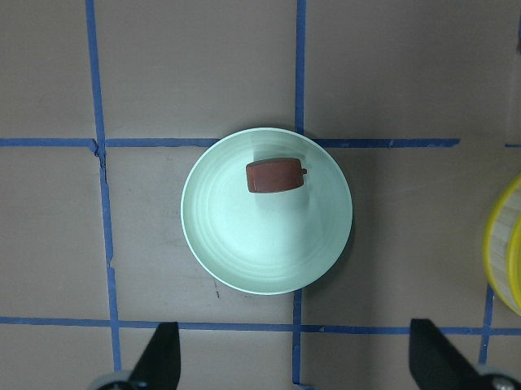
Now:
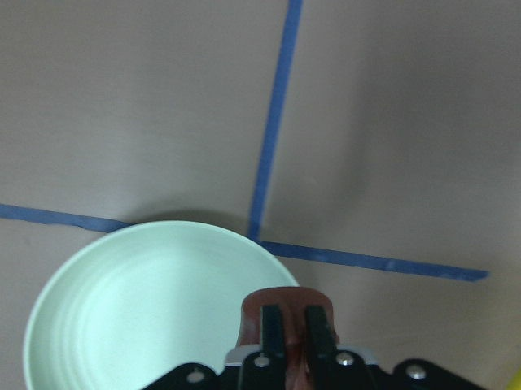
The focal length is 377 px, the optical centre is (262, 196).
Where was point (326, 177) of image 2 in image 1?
[341, 91]
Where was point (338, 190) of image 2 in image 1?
[350, 98]
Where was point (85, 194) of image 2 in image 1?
[195, 125]
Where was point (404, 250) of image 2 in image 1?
[400, 132]
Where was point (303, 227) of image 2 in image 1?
[331, 126]
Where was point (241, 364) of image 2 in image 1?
on the gripper
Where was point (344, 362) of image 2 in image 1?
on the gripper
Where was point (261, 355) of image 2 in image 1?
on the gripper
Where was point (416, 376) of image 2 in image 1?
on the gripper
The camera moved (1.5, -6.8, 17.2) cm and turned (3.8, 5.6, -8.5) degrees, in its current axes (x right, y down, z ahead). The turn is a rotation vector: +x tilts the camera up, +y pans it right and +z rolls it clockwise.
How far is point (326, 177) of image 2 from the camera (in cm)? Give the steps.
In image 1: (341, 91)
Lens distortion: small
Corrected for the turn = (341, 91) rotated by (-3.8, -5.6, 8.5) degrees = (315, 129)
Parallax in y = 129 - 177 = -48 px
Pixels from centre = 129 - 196 = -67 px
Depth = (focal length * move down - pixels from centre * move ahead) / parallax = (377 * (-6.8) - (-67) * 17.2) / (-48) = (-2563.6 - (-1152.4)) / (-48) = -1411.2 / (-48) = 29.4 cm
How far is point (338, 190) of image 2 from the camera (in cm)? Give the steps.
In image 1: (350, 98)
Lens distortion: small
Corrected for the turn = (350, 98) rotated by (-3.8, -5.6, 8.5) degrees = (322, 137)
Parallax in y = 137 - 190 = -53 px
Pixels from centre = 137 - 196 = -59 px
Depth = (focal length * move down - pixels from centre * move ahead) / parallax = (377 * (-6.8) - (-59) * 17.2) / (-53) = (-2563.6 - (-1014.8)) / (-53) = -1548.8 / (-53) = 29.2 cm
